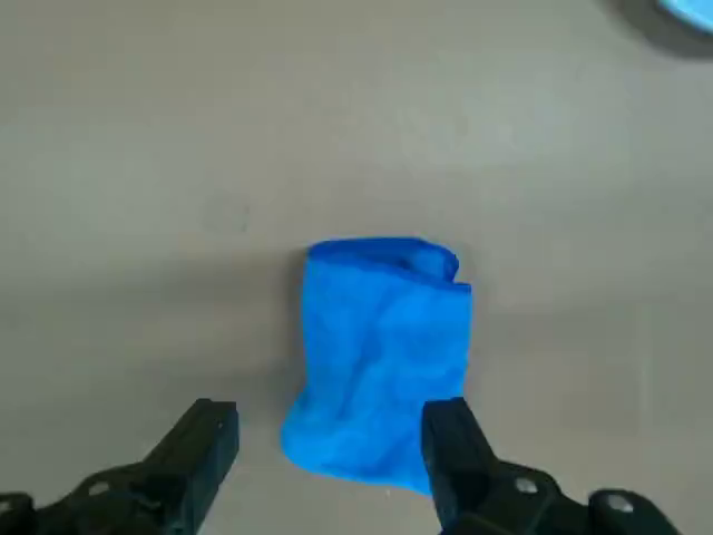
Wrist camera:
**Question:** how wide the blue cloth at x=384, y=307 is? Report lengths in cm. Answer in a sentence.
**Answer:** A gripper closing on the blue cloth at x=384, y=307 needs an opening of about 10.0 centimetres.

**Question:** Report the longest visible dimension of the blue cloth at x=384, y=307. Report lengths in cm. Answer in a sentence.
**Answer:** Along its longest axis, the blue cloth at x=384, y=307 measures 15.6 centimetres.

